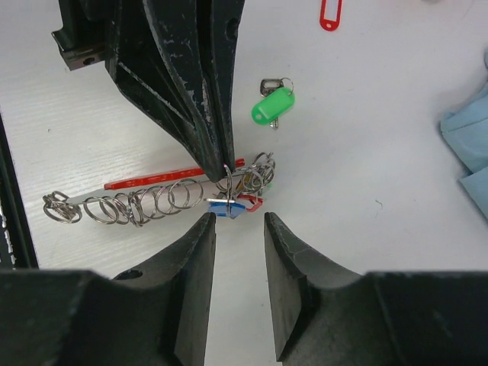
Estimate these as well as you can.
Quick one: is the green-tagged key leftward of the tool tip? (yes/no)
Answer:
No
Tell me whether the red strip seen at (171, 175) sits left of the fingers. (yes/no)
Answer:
Yes
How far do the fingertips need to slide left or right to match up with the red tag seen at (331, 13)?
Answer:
Right: 9.9 centimetres
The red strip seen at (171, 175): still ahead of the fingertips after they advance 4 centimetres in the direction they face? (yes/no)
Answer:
Yes
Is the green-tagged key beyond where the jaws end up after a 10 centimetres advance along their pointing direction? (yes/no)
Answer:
Yes
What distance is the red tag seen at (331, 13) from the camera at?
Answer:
32.5 centimetres
